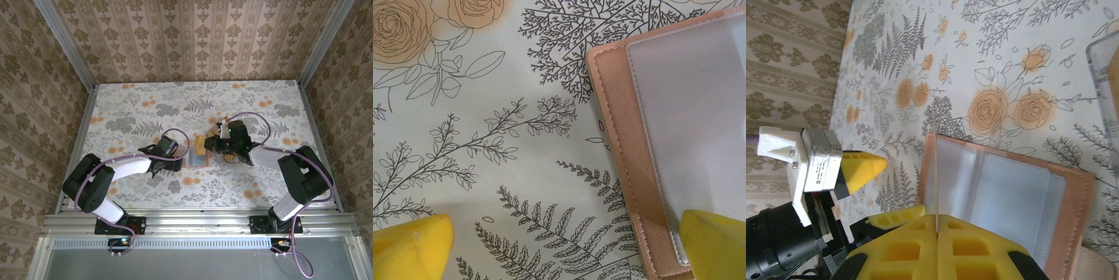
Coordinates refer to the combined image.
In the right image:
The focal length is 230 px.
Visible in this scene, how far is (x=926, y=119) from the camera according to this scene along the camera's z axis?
0.862ft

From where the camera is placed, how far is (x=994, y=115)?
18.9cm

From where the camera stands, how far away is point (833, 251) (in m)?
0.190

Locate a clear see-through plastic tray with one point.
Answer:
(1097, 58)

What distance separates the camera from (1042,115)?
0.157 m

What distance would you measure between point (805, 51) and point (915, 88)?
477 millimetres

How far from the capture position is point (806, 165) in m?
0.172

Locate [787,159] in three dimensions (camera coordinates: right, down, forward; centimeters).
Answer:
(-12.3, 1.6, 19.0)

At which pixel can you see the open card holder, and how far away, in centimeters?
(1008, 193), 16.9 centimeters

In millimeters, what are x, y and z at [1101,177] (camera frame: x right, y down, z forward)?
(94, 21, 127)

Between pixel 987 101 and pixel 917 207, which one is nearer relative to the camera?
pixel 987 101

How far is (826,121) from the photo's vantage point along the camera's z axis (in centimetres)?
66.4

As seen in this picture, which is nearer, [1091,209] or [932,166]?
[1091,209]

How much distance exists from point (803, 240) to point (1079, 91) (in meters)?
0.244

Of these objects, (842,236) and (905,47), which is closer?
(842,236)

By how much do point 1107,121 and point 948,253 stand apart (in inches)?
4.79

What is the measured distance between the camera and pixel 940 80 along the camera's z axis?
251mm

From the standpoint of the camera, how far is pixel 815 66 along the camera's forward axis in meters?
0.620

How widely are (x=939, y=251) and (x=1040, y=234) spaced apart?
109 mm
